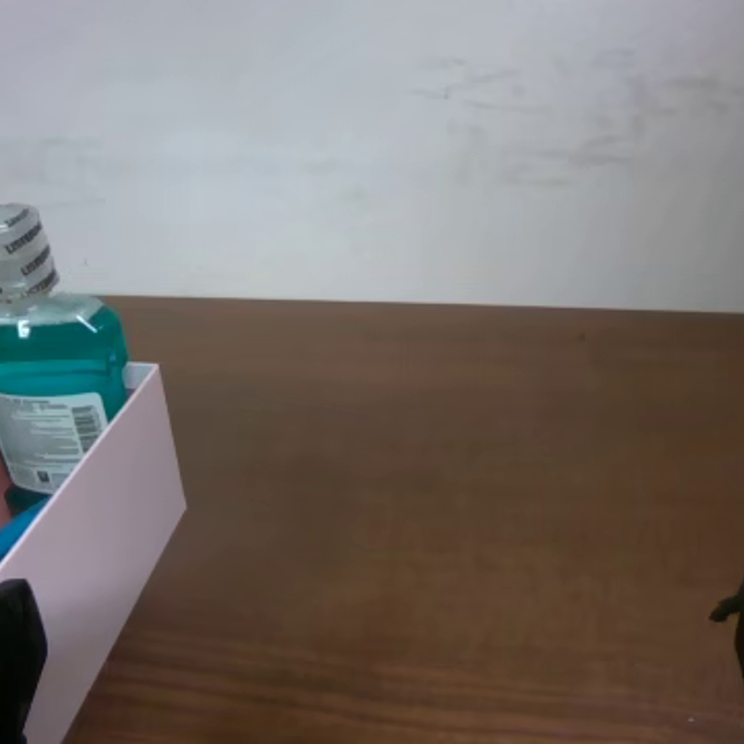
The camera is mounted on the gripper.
Lining my fingers up with the teal bottle takes a sideways move of 0.139 m to the left.
For the fingers to line up with the cap at (x=5, y=240), the hand should shift 0.145 m to the left.
In the gripper's forward direction, the gap from the tips to the teal bottle measures 0.187 m.
Depth-wise, along the approach, the cap at (x=5, y=240) lies in front of the fingers by 0.191 m.
